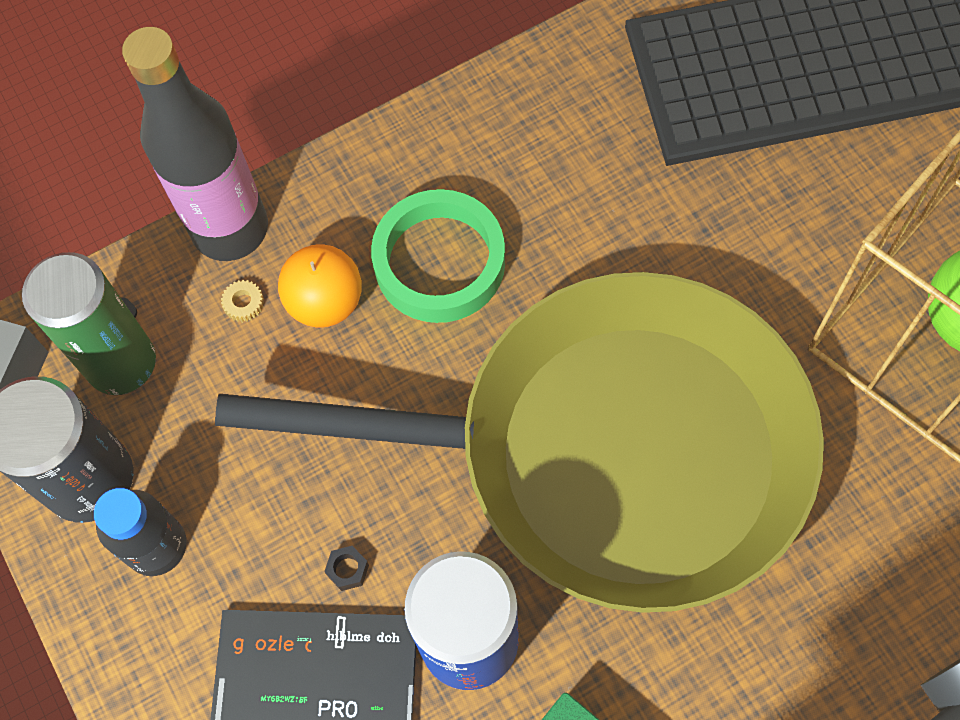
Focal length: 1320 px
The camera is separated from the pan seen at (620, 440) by 0.926m.
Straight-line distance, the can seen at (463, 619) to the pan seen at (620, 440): 0.215m.
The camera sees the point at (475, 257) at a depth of 0.987m.
